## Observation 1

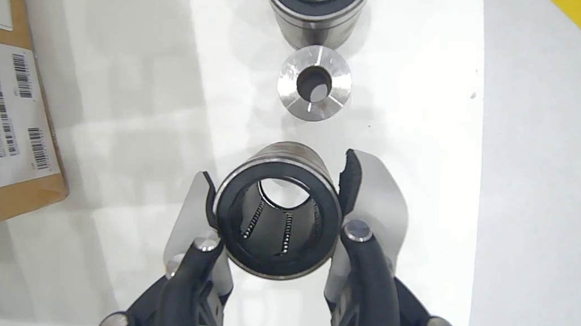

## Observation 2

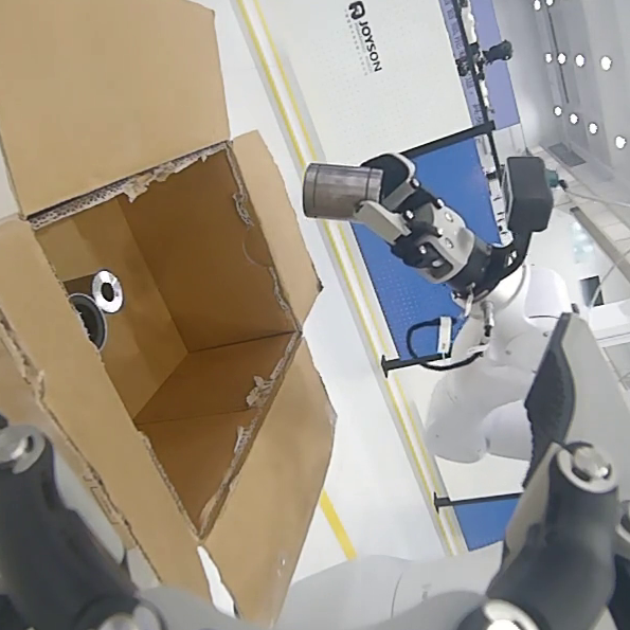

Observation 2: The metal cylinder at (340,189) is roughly 0.069m across.
